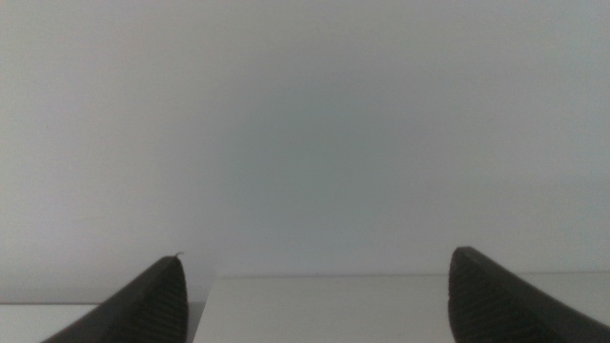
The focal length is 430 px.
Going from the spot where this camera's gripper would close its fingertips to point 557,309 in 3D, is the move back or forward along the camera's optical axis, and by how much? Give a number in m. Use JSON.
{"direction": "back", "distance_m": 0.035}

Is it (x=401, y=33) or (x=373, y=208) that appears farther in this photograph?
(x=373, y=208)

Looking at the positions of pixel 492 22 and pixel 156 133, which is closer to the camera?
pixel 492 22

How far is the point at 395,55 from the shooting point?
0.562 meters

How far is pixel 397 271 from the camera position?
0.707 meters

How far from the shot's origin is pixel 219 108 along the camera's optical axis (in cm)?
60.3

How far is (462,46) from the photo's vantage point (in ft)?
1.811

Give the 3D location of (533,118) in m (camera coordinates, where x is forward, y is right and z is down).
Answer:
(0.580, 0.305, -0.071)

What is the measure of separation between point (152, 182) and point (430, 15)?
1.495 feet

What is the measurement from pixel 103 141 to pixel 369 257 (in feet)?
1.451

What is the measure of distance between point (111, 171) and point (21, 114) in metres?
0.144

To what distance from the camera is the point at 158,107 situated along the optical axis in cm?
60.6

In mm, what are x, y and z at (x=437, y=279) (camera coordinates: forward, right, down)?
(695, 214, 173)

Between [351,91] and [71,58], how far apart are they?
14.94 inches

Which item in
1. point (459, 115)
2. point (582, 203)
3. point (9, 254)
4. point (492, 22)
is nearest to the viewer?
point (492, 22)

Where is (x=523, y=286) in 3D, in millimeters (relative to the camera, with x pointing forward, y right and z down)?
(94, 48, 25)

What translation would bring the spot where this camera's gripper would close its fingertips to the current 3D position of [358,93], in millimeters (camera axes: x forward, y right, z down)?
(466, 69, -137)

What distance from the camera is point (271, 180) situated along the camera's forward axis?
0.647 m

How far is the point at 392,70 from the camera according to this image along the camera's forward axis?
57.1 centimetres

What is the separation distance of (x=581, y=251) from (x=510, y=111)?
0.875 feet

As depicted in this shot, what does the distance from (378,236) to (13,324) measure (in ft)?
1.916

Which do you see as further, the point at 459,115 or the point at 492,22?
the point at 459,115

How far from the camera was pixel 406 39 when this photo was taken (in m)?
0.553

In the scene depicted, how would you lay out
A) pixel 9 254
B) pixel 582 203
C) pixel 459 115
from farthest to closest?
pixel 9 254 → pixel 582 203 → pixel 459 115

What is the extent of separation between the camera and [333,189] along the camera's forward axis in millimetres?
647

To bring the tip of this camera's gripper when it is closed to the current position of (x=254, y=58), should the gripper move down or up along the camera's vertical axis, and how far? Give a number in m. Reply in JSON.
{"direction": "up", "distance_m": 0.181}

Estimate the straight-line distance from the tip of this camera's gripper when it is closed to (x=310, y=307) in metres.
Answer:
0.571
